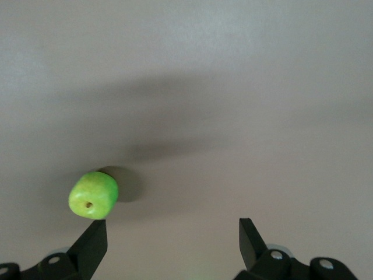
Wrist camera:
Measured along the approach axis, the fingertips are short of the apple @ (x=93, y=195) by 0.210 m.
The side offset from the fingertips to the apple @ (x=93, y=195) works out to 0.145 m to the left.
